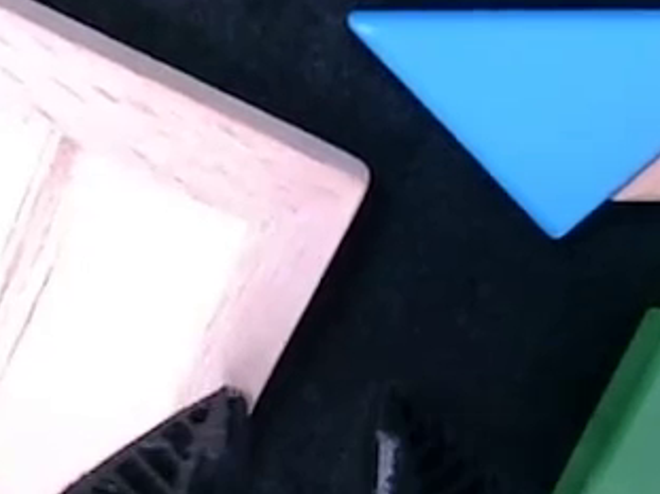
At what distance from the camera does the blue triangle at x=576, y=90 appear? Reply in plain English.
The blue triangle at x=576, y=90 is at a depth of 4.2 inches.
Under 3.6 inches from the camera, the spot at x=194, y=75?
No.
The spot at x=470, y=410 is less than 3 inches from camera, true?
No.
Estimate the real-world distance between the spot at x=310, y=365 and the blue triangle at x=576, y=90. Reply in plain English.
Measured point to point, the spot at x=310, y=365 and the blue triangle at x=576, y=90 are 1.9 inches apart.
